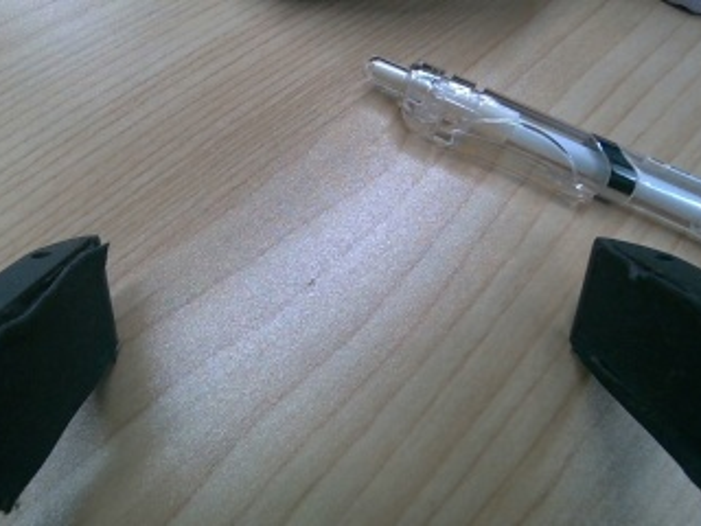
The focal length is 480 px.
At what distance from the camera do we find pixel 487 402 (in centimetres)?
9.4

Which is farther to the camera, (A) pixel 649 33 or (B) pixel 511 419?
(A) pixel 649 33

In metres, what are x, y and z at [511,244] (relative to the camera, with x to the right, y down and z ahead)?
(0.035, -0.004, 0.108)

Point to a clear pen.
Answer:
[550, 154]

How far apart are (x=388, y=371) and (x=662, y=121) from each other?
0.097m

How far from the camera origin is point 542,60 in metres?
0.132

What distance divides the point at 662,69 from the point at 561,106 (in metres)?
0.033

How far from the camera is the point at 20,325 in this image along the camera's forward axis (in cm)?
5.7

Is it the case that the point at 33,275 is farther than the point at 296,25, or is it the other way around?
the point at 296,25

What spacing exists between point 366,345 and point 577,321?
4.2 cm

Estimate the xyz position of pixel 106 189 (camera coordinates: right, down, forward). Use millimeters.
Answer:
(-56, -17, 104)

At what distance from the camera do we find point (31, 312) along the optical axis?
59 millimetres

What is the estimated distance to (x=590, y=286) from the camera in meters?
0.086

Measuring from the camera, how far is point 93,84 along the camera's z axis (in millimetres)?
116

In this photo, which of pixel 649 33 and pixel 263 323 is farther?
pixel 649 33

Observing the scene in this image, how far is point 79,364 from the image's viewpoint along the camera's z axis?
0.231 ft

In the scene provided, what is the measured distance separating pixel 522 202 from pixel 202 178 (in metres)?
0.074

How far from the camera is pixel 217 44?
12.5 centimetres
